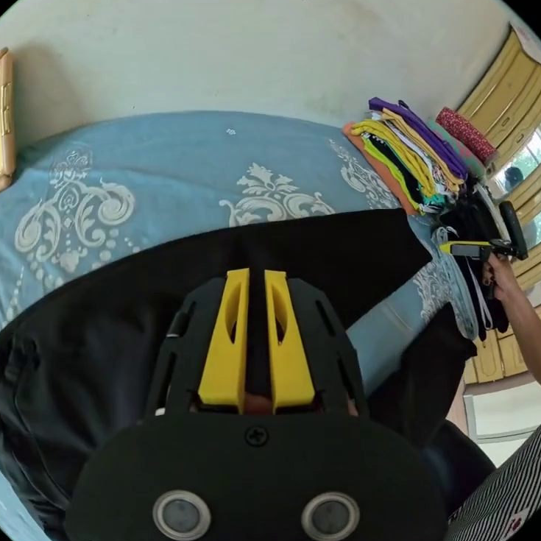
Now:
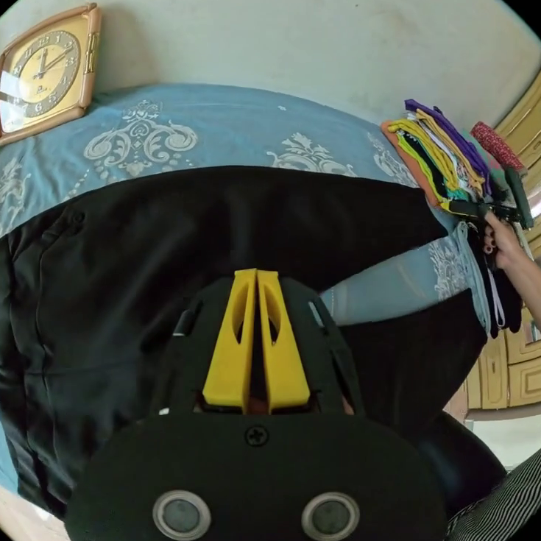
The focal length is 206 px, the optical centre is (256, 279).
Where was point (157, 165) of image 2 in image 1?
[93, 253]
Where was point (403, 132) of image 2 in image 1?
[369, 134]
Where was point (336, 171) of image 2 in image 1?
[305, 206]
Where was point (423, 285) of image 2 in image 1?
[410, 319]
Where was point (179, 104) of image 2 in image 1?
[111, 152]
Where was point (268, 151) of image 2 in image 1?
[221, 201]
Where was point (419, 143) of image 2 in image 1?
[387, 145]
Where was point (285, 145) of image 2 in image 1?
[241, 186]
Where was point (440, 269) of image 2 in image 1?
[424, 289]
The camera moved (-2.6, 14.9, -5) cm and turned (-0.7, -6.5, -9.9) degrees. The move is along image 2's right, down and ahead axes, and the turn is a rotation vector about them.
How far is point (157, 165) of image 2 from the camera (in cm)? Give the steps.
In image 1: (93, 253)
Lens distortion: too large to triangulate
Estimated depth ≈ 37.7 cm
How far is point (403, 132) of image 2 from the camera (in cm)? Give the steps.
In image 1: (369, 134)
Lens distortion: too large to triangulate
Estimated depth ≈ 66.4 cm
